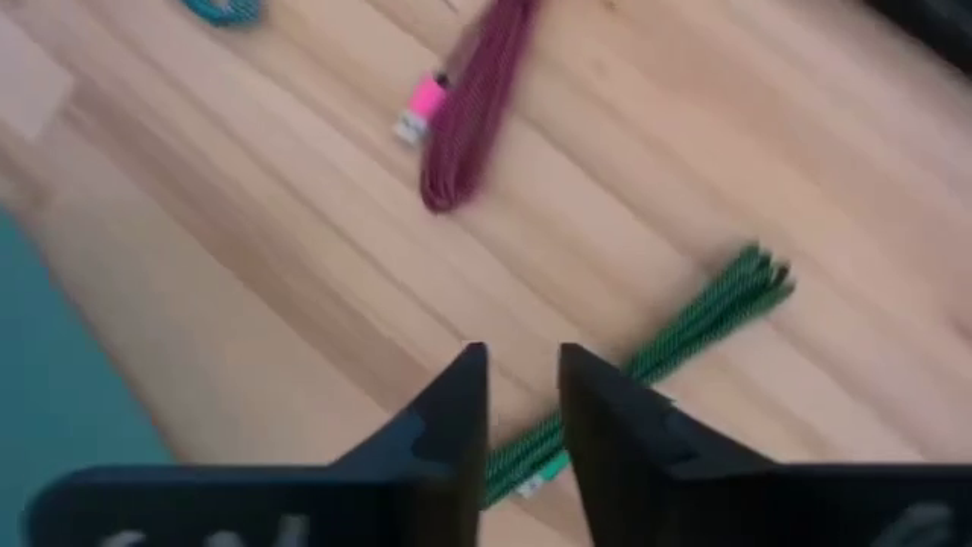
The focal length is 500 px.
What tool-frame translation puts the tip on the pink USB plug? Left 3.4 cm, up 5.5 cm, forward 14.5 cm
